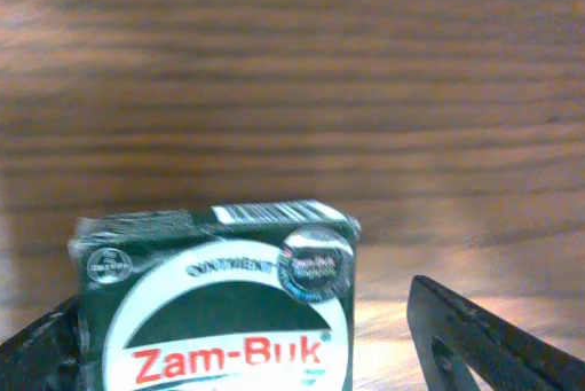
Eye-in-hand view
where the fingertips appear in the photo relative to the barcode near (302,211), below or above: below
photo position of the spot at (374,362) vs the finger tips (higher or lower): lower
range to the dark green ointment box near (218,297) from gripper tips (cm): 1.7
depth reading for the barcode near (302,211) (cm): 9.3
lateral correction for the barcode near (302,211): right
